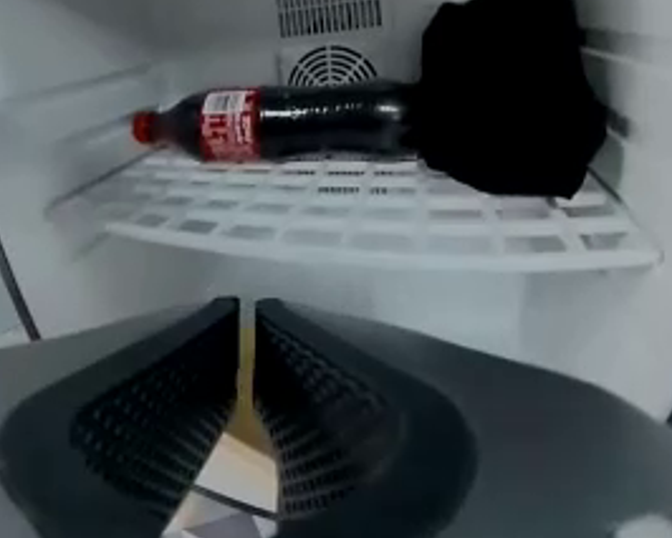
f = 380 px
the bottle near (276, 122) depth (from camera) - 25.3 centimetres
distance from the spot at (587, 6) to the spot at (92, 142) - 36.1 centimetres
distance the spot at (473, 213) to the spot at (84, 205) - 27.4 centimetres
